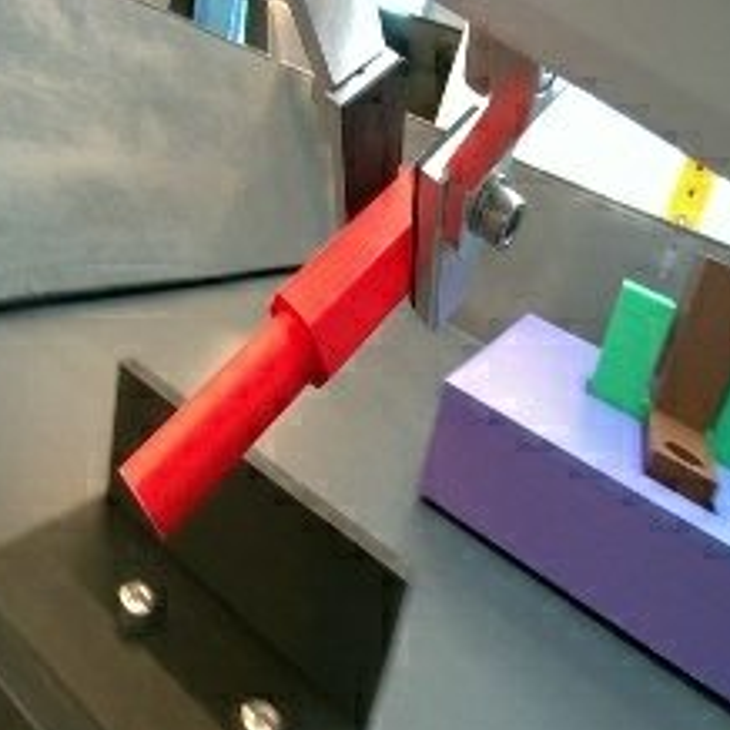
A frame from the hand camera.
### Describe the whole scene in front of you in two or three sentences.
A bright red part, with a wider faceted section and a narrower rounded end, extends diagonally from a metal bracket fastened with a bolt. Below it is a dark angled bracket with shiny screws, and to the right a purple block holds green and brown pieces. The surface underneath is grey, with metal panels behind it.

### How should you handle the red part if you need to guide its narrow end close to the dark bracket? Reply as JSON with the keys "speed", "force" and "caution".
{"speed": "slow", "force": "light", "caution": "avoid knocking the narrow end against the upright edge of the dark bracket"}

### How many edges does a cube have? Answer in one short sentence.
A cube has twelve edges.

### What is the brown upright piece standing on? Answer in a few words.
The purple block.

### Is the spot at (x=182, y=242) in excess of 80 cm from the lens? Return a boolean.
false

